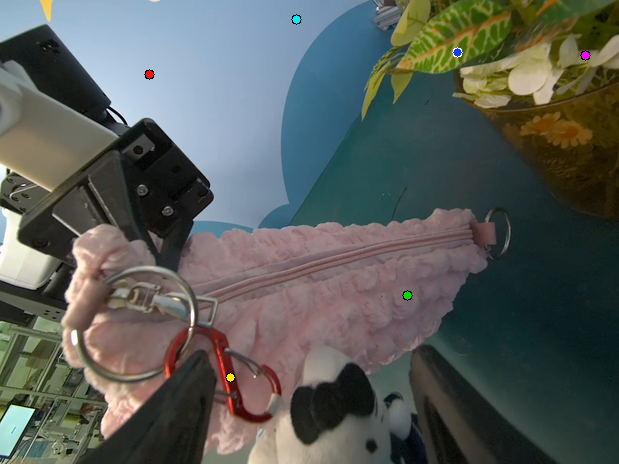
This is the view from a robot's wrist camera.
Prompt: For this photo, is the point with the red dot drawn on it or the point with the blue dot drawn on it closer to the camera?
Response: The point with the blue dot drawn on it

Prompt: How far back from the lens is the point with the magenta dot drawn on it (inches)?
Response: 5.4 in

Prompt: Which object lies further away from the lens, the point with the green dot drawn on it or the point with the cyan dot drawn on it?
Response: The point with the cyan dot drawn on it

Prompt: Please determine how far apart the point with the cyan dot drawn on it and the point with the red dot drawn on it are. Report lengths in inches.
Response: 14.5 in

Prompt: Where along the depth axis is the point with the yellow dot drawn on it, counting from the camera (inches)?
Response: 4.8 in

